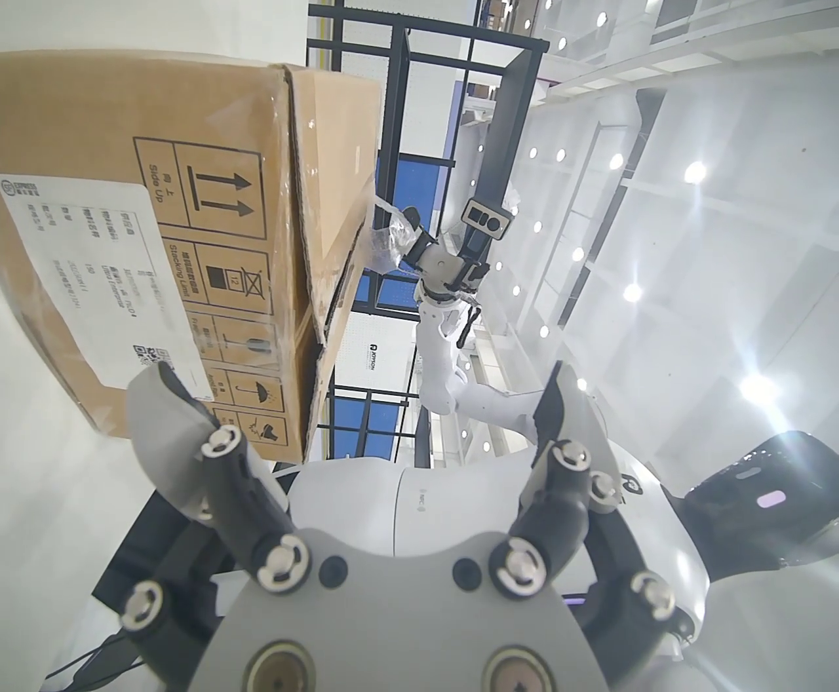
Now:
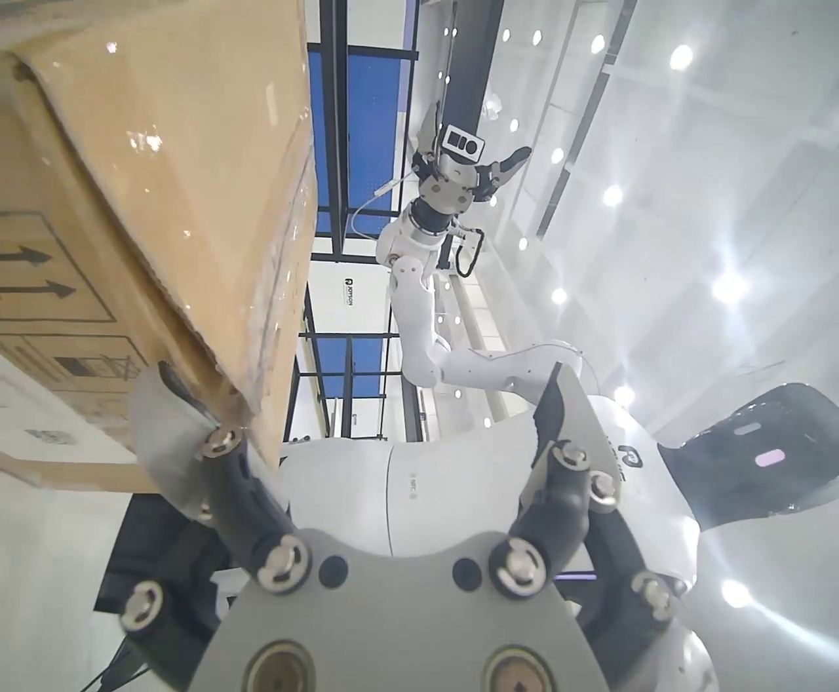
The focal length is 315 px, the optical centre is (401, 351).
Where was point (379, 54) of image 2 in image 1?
[422, 161]
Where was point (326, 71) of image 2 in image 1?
[382, 170]
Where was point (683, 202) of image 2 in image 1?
[703, 302]
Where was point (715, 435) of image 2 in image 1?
[718, 482]
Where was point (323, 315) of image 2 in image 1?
[345, 374]
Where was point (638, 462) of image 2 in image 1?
[639, 490]
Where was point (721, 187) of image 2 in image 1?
[740, 289]
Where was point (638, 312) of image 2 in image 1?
[663, 406]
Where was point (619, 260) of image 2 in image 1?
[641, 353]
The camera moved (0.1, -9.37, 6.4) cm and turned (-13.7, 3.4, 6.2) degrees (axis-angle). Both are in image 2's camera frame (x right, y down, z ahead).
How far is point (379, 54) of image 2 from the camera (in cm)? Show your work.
In image 1: (422, 161)
Lens distortion: too large to triangulate
Depth ≈ 212.1 cm
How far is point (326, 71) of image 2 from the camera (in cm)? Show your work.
In image 1: (382, 170)
Lens distortion: too large to triangulate
Depth ≈ 63.0 cm
